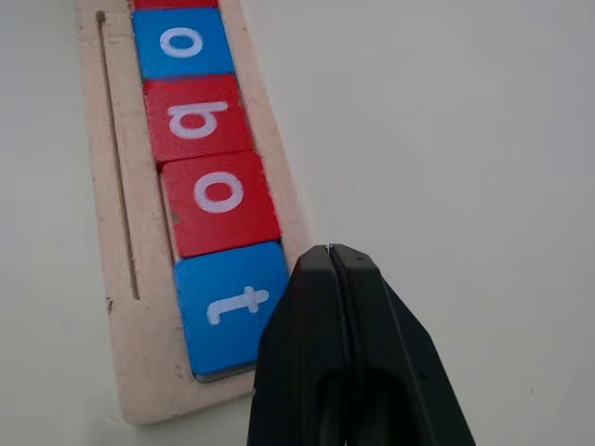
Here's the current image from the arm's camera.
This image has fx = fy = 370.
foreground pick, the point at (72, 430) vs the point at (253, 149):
the point at (72, 430)
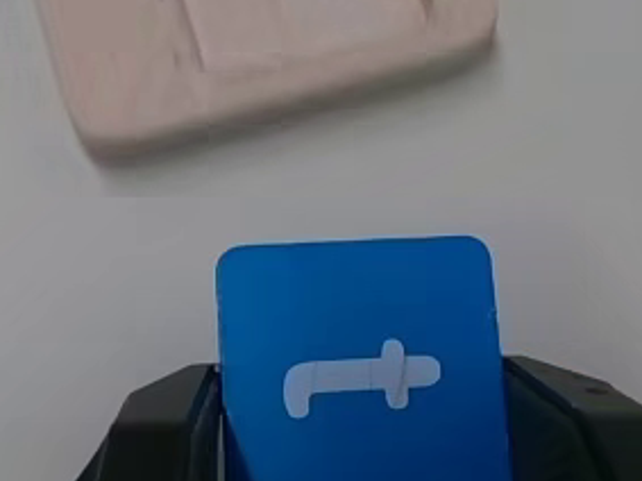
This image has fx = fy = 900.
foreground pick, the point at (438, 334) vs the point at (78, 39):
the point at (438, 334)
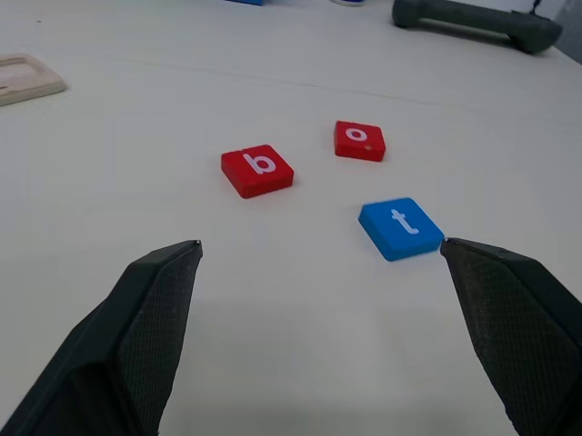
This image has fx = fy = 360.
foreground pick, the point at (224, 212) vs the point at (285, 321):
the point at (285, 321)
